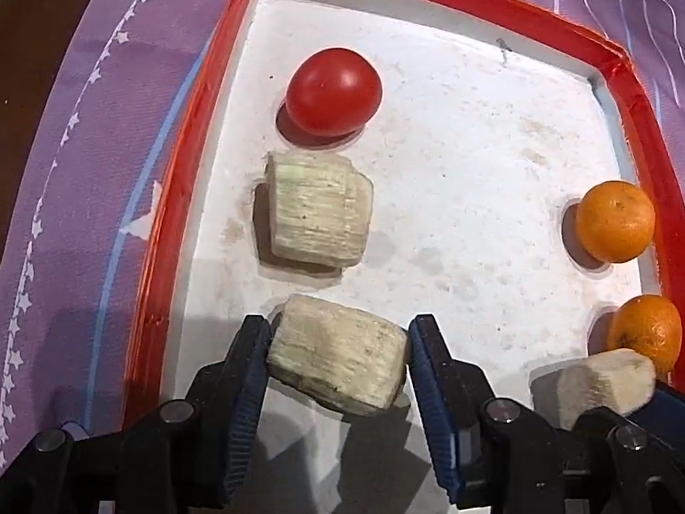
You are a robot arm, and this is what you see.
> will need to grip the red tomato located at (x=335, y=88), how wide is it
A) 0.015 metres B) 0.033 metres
B
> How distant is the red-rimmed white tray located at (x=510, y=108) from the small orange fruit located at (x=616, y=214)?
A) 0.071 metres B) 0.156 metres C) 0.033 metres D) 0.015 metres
A
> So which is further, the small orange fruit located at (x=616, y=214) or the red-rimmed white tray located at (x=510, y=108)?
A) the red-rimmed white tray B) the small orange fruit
A
